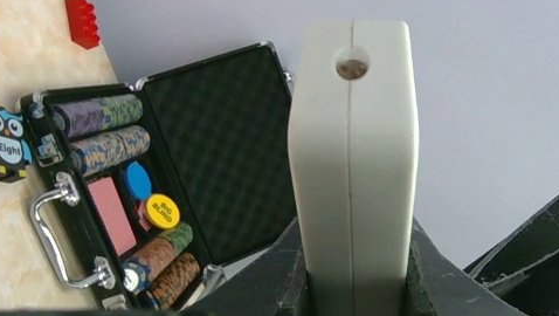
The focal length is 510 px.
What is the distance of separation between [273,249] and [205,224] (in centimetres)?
69.2

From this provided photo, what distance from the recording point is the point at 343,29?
8.9cm

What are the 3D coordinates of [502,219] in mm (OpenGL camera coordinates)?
(370, -102, -795)

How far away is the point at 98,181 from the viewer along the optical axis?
0.612 metres

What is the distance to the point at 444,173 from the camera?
79.7cm

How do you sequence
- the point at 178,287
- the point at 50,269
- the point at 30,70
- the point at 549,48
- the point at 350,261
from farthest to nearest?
the point at 549,48 → the point at 178,287 → the point at 30,70 → the point at 50,269 → the point at 350,261

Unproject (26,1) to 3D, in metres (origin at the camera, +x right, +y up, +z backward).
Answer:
(-0.294, 0.184, -0.642)

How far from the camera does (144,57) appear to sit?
33.23 inches

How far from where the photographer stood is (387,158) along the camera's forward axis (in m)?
0.075

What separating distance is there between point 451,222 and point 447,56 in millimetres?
273

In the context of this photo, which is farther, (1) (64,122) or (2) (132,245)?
(2) (132,245)

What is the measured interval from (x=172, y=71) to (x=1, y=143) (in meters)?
0.296

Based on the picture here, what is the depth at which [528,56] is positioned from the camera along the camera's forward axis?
2.416ft

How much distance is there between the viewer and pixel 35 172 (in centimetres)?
56.0

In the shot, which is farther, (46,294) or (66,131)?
(66,131)

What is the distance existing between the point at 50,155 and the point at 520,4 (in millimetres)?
662

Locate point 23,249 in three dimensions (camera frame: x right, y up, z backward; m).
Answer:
(-0.238, -0.087, -0.515)

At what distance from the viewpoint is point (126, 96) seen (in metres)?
0.709

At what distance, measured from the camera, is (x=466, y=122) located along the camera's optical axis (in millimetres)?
774

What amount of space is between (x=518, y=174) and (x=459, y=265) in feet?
0.598

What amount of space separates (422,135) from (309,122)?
750mm

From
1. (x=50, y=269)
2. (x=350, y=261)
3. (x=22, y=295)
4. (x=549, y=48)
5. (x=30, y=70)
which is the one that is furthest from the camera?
(x=549, y=48)

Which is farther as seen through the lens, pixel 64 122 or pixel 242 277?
pixel 64 122
